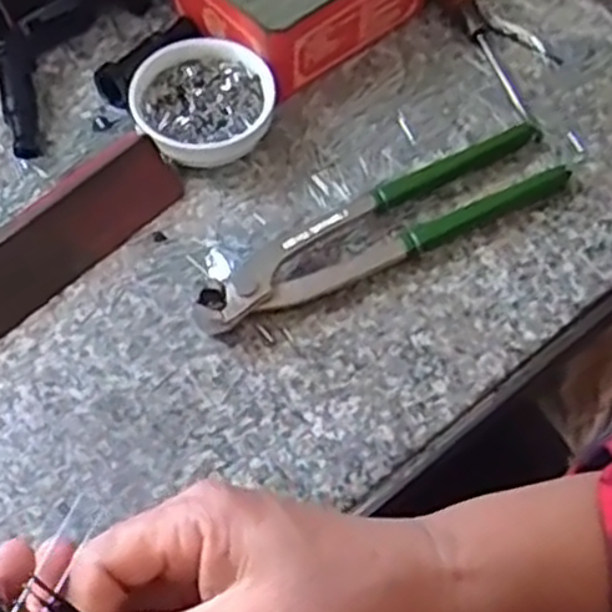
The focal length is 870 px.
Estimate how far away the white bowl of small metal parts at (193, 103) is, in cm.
45.3
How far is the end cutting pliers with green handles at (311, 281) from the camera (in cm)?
42.5
